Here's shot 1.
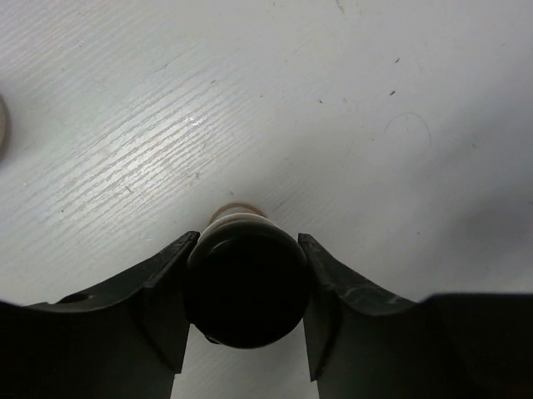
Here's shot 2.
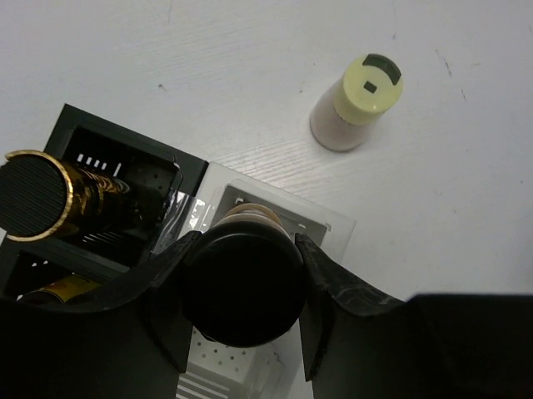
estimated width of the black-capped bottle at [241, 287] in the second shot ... 0.04 metres
